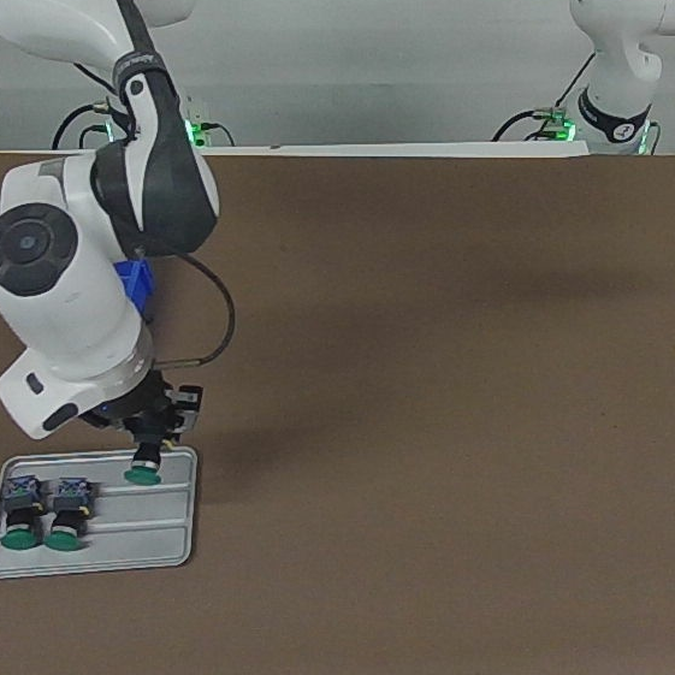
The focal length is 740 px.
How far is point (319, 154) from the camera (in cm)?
124.7
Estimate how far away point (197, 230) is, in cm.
61.5
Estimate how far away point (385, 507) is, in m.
0.897
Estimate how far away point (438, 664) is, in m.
0.791
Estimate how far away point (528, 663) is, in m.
0.793
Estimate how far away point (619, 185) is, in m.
1.206
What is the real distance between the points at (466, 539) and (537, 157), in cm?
66.6
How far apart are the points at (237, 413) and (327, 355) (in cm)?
14.4
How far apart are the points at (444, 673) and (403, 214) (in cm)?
65.7
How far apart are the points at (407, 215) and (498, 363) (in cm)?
29.4
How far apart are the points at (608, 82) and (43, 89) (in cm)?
137.7
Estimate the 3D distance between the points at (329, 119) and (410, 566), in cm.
138.1
